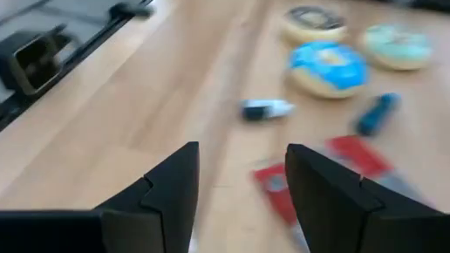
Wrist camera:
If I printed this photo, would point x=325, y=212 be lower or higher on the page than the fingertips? Lower
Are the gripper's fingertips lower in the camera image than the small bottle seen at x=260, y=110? Yes
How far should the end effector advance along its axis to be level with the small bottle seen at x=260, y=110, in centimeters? ~14.6 cm
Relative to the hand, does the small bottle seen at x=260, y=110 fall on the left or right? Right
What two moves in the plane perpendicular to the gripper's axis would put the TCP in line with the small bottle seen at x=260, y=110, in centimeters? Right by 3.1 cm, down by 4.1 cm
